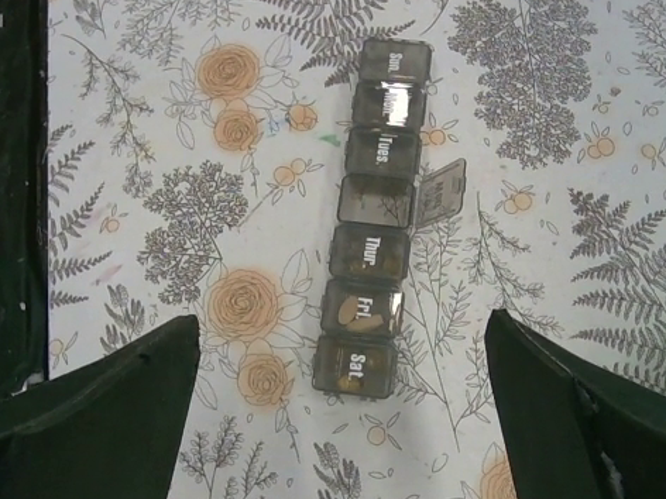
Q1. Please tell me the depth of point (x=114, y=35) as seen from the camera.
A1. Its depth is about 0.358 m.

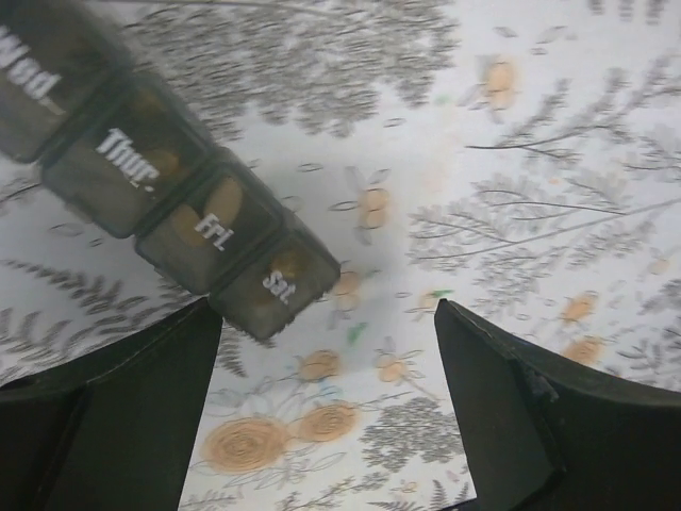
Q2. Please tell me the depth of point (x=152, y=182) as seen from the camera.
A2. Its depth is about 0.103 m.

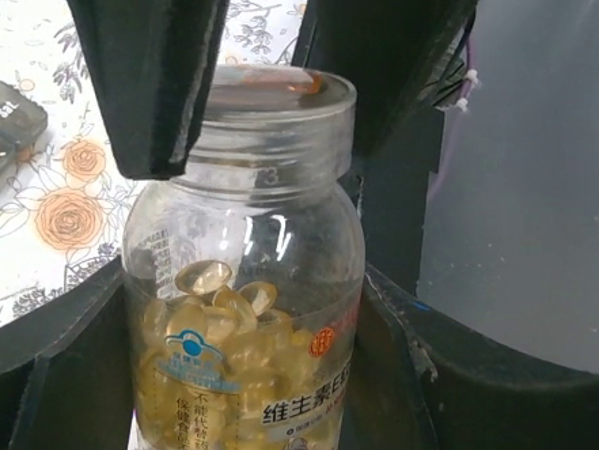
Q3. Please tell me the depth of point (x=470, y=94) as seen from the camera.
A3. Its depth is about 0.488 m.

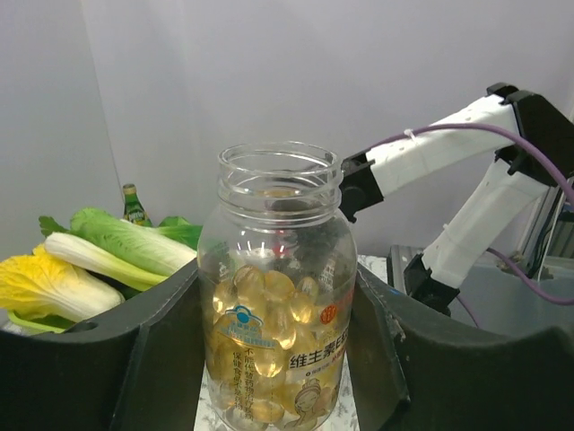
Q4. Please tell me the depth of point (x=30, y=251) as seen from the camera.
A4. Its depth is about 0.704 m.

